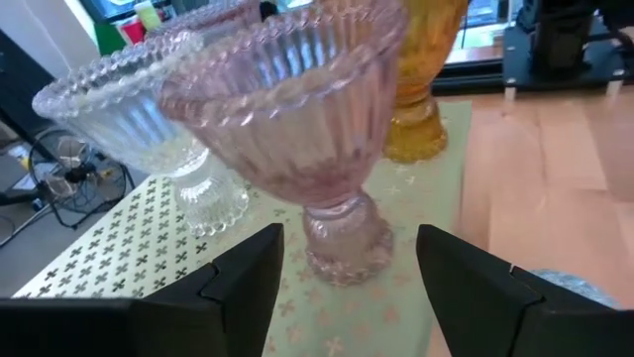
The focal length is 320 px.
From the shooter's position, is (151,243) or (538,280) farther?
(151,243)

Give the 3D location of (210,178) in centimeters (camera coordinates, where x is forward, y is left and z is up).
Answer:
(16.1, 5.5, 0.2)

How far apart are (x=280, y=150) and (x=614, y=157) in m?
0.372

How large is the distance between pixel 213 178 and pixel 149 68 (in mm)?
66

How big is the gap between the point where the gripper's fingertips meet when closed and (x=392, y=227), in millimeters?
41

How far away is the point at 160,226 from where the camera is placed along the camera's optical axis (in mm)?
191

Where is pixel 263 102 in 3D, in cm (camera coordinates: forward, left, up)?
(7.2, 1.3, 1.8)

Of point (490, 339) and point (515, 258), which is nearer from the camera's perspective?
point (490, 339)

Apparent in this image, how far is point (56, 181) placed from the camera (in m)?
1.905

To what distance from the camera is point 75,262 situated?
0.614 ft

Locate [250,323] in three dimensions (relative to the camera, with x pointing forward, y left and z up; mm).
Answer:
(73, 16, -33)

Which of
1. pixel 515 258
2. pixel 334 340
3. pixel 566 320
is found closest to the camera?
pixel 566 320

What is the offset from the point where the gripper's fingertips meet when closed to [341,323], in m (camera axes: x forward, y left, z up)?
(0.006, 0.002, -0.032)

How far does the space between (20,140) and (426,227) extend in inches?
145.82

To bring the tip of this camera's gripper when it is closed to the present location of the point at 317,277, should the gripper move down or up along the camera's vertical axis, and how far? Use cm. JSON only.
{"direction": "down", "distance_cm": 2.1}

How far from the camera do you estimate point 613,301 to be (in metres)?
0.184

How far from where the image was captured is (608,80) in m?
0.369

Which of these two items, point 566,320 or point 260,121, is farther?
point 260,121

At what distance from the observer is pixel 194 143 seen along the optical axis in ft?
0.452

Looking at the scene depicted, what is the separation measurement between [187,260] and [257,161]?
0.342 feet

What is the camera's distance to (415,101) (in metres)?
0.163

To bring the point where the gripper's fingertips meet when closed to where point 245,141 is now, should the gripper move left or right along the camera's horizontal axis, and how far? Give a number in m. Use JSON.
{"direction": "left", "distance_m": 0.028}

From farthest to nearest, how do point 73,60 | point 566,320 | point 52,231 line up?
point 73,60, point 52,231, point 566,320

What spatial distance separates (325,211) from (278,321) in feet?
0.156

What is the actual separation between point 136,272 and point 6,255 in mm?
2555

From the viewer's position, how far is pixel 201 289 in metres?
0.062

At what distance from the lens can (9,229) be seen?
83.96 inches
